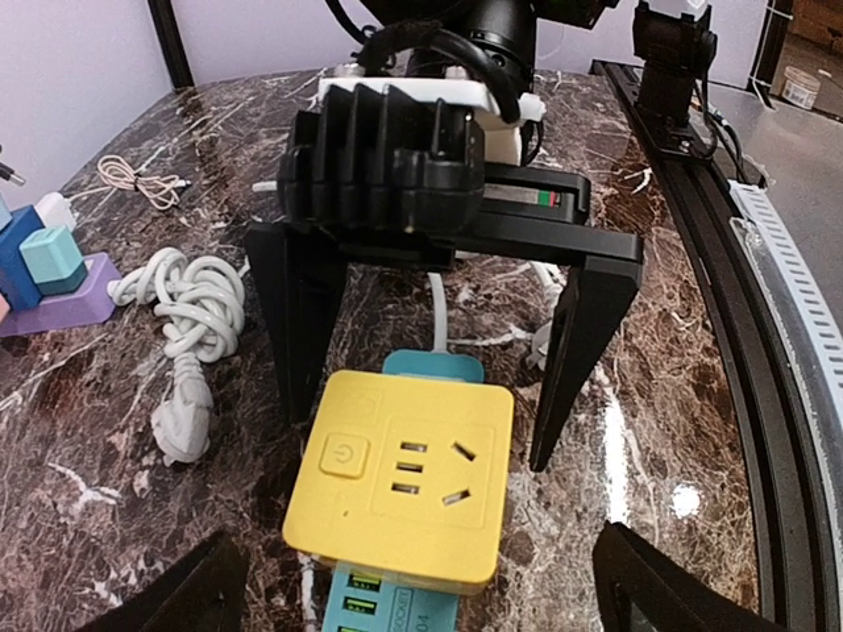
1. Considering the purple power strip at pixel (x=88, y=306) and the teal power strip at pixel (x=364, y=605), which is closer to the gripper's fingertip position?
the teal power strip
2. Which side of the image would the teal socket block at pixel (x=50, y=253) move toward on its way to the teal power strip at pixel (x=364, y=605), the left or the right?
right
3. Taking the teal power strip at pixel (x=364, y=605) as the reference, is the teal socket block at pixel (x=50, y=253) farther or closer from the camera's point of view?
farther
